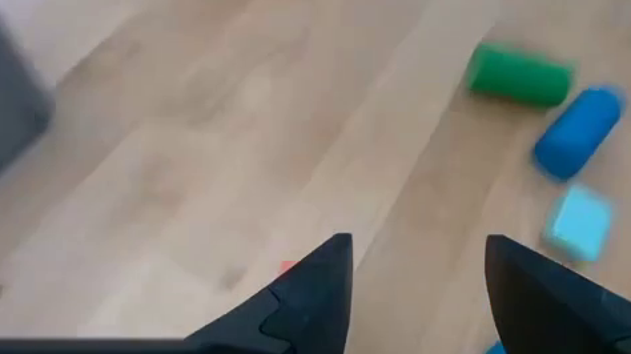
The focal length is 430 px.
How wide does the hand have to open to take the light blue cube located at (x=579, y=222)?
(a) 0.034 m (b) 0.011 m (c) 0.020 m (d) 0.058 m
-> a
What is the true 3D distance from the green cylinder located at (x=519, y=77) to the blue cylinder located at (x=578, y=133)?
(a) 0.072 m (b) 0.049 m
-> b
